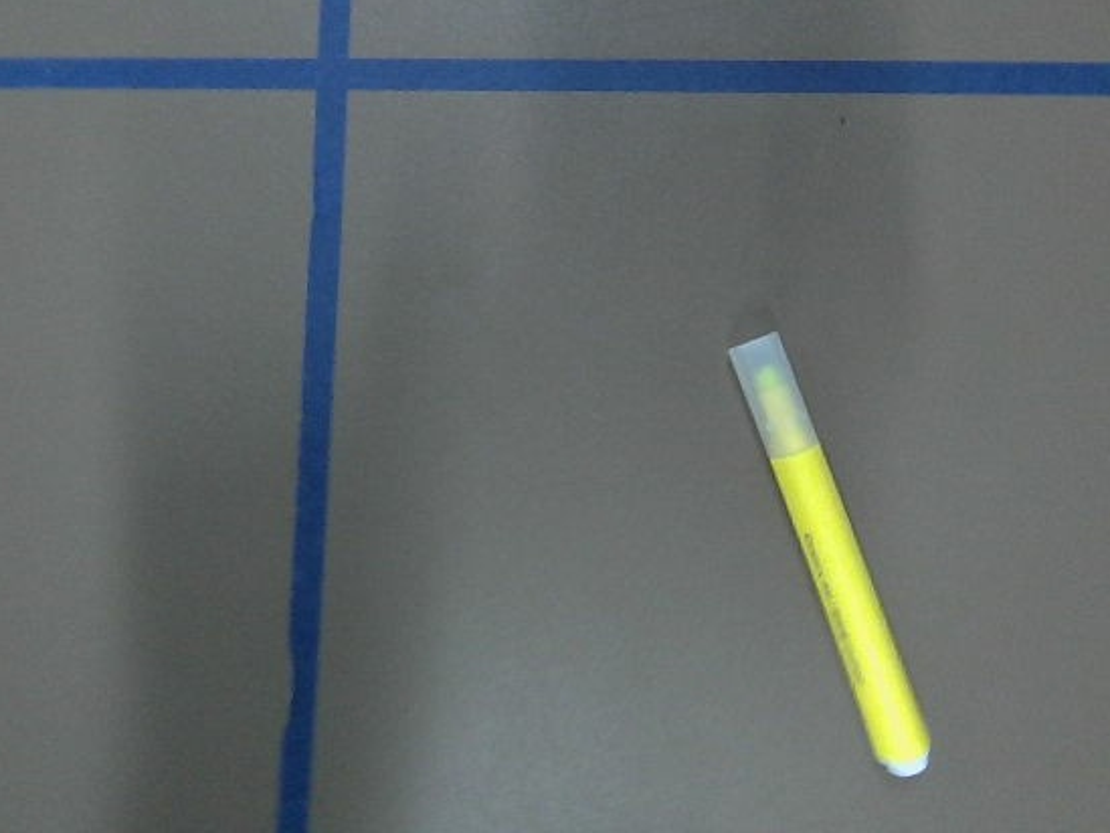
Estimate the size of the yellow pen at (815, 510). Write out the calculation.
Real span: about 13.7 cm
Endpoints: (754, 341), (913, 776)
Span in the image = sqrt((913 - 754)^2 + (776 - 341)^2) = 463 px
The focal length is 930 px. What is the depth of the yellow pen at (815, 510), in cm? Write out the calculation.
Distance = focal length * real span / span in the image = 930 * 13.7 / 463 = 27.5 cm
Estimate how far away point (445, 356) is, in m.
0.30
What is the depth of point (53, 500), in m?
0.30
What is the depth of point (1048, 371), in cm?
28.6
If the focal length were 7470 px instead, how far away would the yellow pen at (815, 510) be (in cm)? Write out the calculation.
Distance = focal length * real span / span in the image = 7470 * 13.7 / 463 = 221.0 cm
